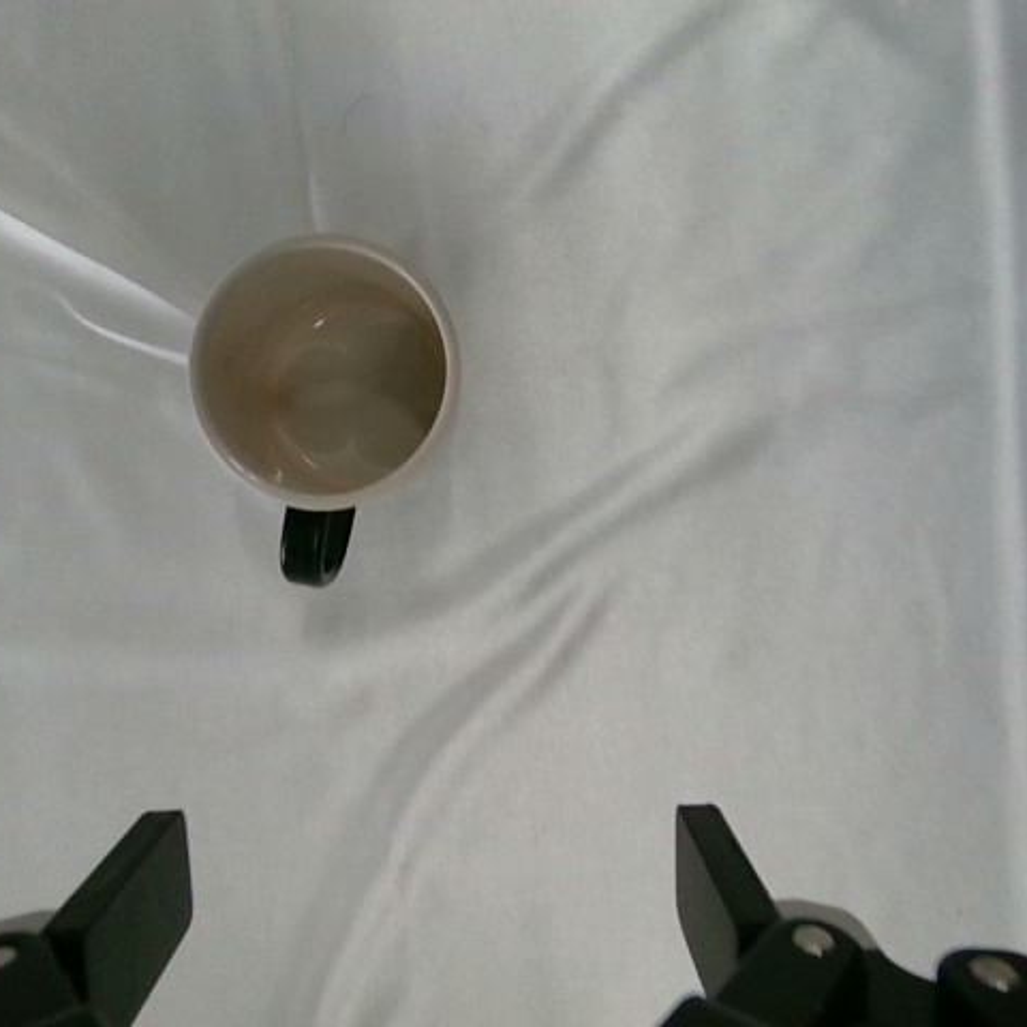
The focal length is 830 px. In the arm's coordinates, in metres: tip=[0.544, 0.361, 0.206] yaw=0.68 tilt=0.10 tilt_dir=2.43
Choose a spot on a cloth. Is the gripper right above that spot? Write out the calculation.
Cloth: at (756, 544)
Going straight down, the gripper lands at: (469, 643)
Gap right in the image ≈ 0.128 m
Gap up in the image ≈ 0.043 m
Image right, in the arm's axes = (cos(yaw), sin(yaw)) = (cos(0.68), sin(0.68)) = (0.778, 0.629)
Image up, in the arm's axes = (-sin(yaw), cos(yaw)) = (-0.629, 0.778)
Move = gap right × image right + gap up × image up = 0.128 × (0.778, 0.629) + 0.043 × (-0.629, 0.778) = (0.073, 0.114) m
Target = tip + move = (0.544, 0.361) + (0.073, 0.114) = (0.617, 0.475) m
Distance to move = √(0.073² + 0.114²) = 0.135 m
Lined up (within 0.02 m)? 0.135 ≥ 0.02, so no
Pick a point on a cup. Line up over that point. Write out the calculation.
Cup: at (324, 362)
Going straight down, the gripper lands at: (469, 643)
Gap right in the image ≈ -0.062 m
Gap up in the image ≈ 0.125 m
Image right, in the arm's axes = (cos(yaw), sin(yaw)) = (cos(0.68), sin(0.68)) = (0.778, 0.629)
Image up, in the arm's axes = (-sin(yaw), cos(yaw)) = (-0.629, 0.778)
Move = gap right × image right + gap up × image up = -0.062 × (0.778, 0.629) + 0.125 × (-0.629, 0.778) = (-0.127, 0.058) m
Target = tip + move = (0.544, 0.361) + (-0.127, 0.058) = (0.417, 0.419) m
Distance to move = √((-0.127)² + 0.058²) = 0.140 m
Already lined up (within 0.02 m)? 0.140 ≥ 0.02, so no
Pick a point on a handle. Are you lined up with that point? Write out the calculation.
Handle: at (315, 544)
Going straight down, the gripper lands at: (469, 643)
Gap right in the image ≈ -0.057 m
Gap up in the image ≈ 0.047 m
Image right, in the arm's axes = (cos(yaw), sin(yaw)) = (cos(0.68), sin(0.68)) = (0.778, 0.629)
Image up, in the arm's axes = (-sin(yaw), cos(yaw)) = (-0.629, 0.778)
Move = gap right × image right + gap up × image up = -0.057 × (0.778, 0.629) + 0.047 × (-0.629, 0.778) = (-0.074, 0.001) m
Target = tip + move = (0.544, 0.361) + (-0.074, 0.001) = (0.470, 0.362) m
Distance to move = √((-0.074)² + 0.001²) = 0.074 m
Lined up (within 0.02 m)? 0.074 ≥ 0.02, so no
